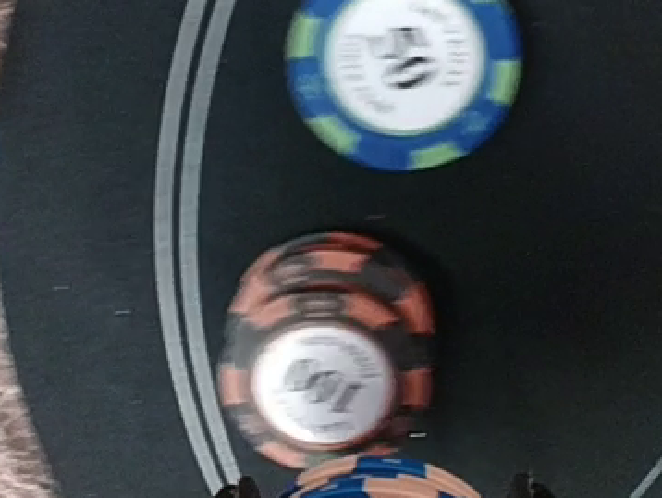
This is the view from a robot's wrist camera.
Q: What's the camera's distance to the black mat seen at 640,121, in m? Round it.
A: roughly 0.12 m
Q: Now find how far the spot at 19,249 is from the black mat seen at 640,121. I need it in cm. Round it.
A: roughly 14 cm
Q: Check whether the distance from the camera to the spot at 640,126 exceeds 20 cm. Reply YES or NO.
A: NO
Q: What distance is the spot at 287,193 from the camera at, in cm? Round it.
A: roughly 13 cm
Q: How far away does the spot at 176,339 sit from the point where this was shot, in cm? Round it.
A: roughly 14 cm
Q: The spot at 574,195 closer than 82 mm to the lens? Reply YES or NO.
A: NO
